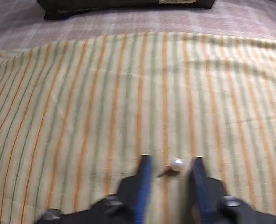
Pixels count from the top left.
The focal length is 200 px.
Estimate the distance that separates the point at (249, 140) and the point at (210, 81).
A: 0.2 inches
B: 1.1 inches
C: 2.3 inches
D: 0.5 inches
C: 2.3 inches
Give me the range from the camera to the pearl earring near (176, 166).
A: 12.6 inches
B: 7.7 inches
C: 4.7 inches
C: 4.7 inches
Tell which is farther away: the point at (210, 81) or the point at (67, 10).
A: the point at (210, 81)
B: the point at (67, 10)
B: the point at (67, 10)
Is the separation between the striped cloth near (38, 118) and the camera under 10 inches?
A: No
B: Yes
B: Yes
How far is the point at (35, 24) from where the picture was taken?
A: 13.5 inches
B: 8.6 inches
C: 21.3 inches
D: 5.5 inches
B: 8.6 inches
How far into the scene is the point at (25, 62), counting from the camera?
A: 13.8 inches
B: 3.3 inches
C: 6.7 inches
C: 6.7 inches
